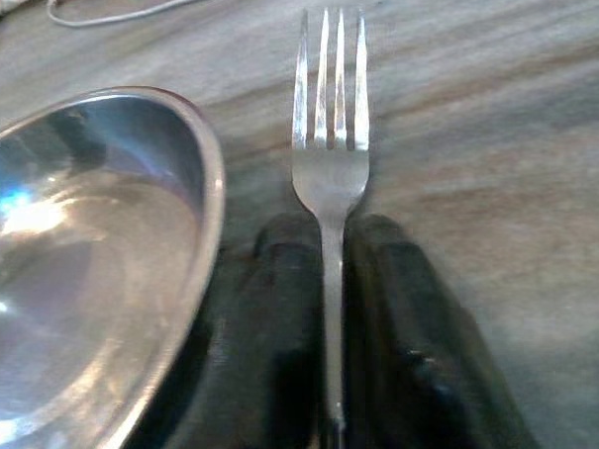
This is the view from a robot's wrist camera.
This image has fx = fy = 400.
the spot at (525, 355)-the fork @ (329, 168) closer to camera	spot at (525, 355)
the spot at (532, 170) camera depth (cm)	9.9
distance from camera to the spot at (291, 188) (cm)	13.1
the spot at (143, 275) z distance from camera (cm)	12.4
closest between the spot at (5, 51) and the spot at (243, 81)	spot at (243, 81)
viewer distance to the spot at (275, 172) (cm)	12.8
distance the fork @ (329, 168) to the spot at (525, 355) (cm)	7.3
